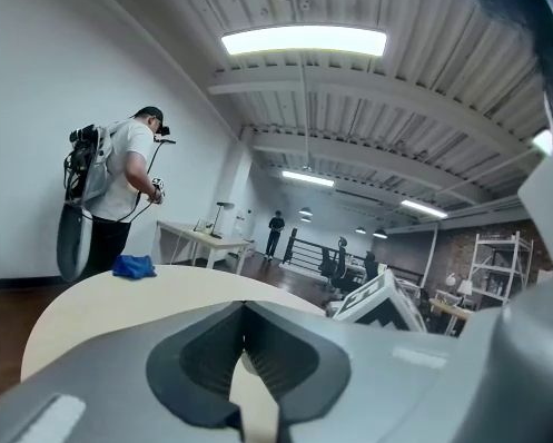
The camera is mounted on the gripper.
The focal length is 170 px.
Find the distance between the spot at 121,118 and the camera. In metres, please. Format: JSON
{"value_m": 0.97}
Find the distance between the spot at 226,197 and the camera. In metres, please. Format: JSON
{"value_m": 2.86}
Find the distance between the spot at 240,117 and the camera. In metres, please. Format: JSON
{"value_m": 2.75}
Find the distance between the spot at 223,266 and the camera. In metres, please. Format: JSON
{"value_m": 3.02}
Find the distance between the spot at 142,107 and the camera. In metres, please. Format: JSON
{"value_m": 1.12}
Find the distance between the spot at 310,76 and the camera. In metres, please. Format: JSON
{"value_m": 1.44}
